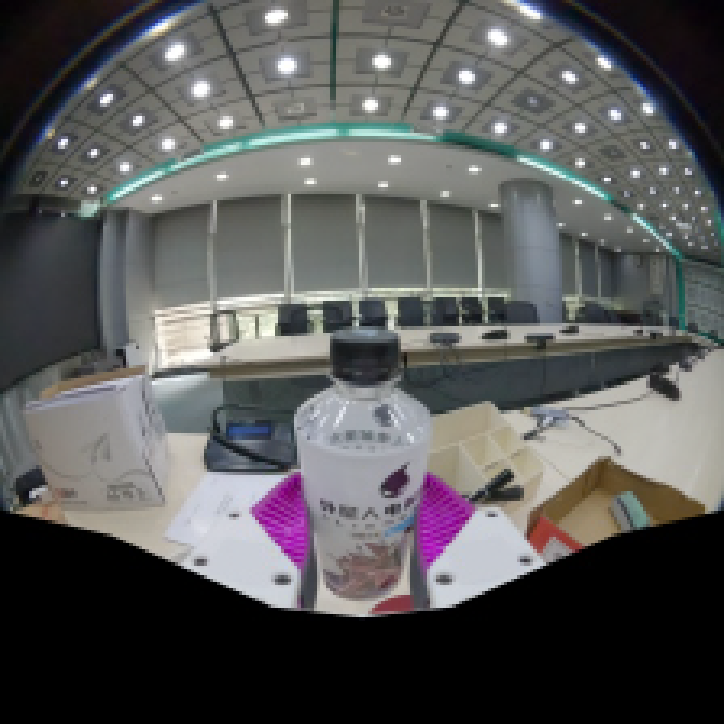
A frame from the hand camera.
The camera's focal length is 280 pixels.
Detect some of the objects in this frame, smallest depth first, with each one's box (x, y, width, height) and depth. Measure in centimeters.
- white paper sheet: [165, 472, 119, 74], 40.3 cm
- beige compartment organizer: [430, 404, 113, 107], 41.5 cm
- black office chair: [582, 304, 26, 19], 297.8 cm
- black office chair: [504, 301, 36, 22], 308.3 cm
- black office chair: [275, 304, 39, 32], 432.3 cm
- black office chair: [323, 301, 29, 32], 477.8 cm
- black office chair: [398, 297, 29, 29], 493.5 cm
- black office chair: [359, 297, 29, 29], 497.3 cm
- black office chair: [430, 297, 29, 29], 526.5 cm
- black office chair: [459, 297, 23, 29], 560.9 cm
- black office chair: [488, 297, 16, 26], 571.0 cm

